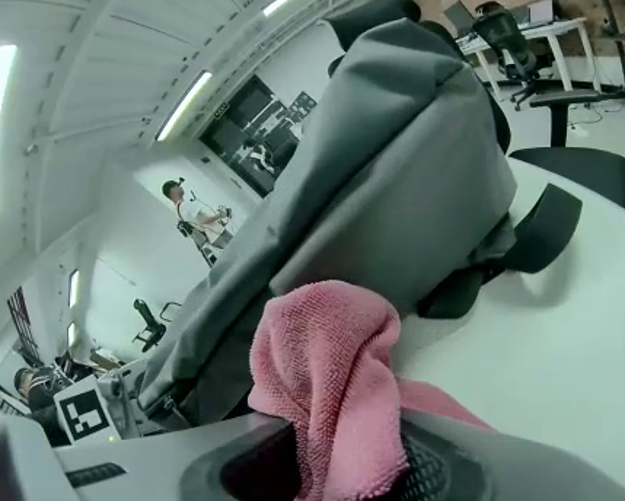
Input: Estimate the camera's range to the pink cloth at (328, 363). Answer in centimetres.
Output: 6.5 centimetres
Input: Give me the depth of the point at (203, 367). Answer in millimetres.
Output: 142 millimetres
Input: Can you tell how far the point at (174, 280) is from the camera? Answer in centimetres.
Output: 360.2 centimetres
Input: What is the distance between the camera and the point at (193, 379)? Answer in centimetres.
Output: 14.5 centimetres
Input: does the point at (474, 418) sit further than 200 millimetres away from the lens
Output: no
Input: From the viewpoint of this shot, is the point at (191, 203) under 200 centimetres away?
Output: no
